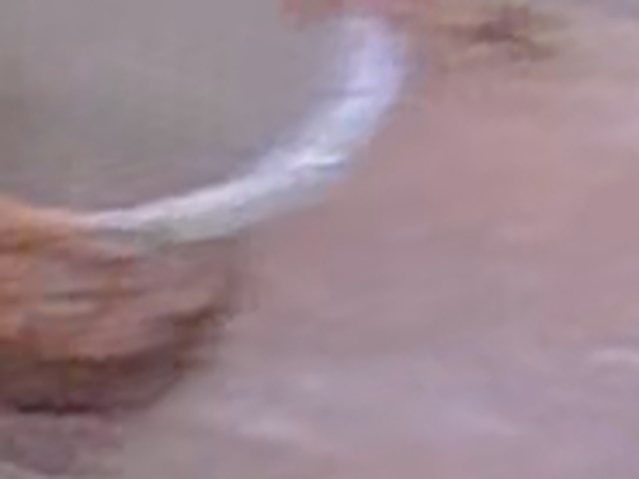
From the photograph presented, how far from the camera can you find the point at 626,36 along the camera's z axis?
114.3 centimetres

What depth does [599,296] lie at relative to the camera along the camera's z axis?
39.39 inches

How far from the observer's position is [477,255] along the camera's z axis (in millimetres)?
1012

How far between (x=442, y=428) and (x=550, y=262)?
0.123 m

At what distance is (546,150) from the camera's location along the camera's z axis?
3.485ft

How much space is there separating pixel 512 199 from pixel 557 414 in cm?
13.3

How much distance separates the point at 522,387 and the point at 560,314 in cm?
4.9

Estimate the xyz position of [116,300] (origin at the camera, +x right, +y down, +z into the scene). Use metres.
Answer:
(-0.079, 0.024, 0.846)

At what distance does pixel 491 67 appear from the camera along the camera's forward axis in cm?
107.8

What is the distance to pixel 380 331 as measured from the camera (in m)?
0.971

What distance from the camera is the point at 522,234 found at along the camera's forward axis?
102.5cm

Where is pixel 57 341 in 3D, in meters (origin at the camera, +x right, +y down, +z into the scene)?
(-0.104, 0.041, 0.859)

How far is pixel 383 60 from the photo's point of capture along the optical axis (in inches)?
33.06

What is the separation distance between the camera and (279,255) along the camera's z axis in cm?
97.9

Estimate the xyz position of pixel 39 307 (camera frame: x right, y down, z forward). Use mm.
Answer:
(-109, 26, 841)
